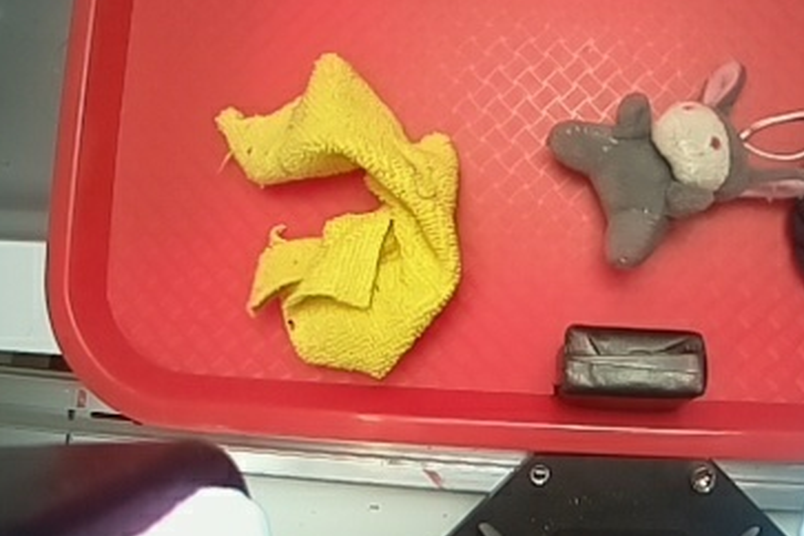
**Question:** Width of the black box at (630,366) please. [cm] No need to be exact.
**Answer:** Probably around 2 cm.

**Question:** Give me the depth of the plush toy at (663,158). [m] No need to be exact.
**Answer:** Close to 0.26 m.

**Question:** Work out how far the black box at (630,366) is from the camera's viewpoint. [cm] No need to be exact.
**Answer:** Estimated at 24 cm.

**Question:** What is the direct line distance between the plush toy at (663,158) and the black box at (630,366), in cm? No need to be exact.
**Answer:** About 7 cm.

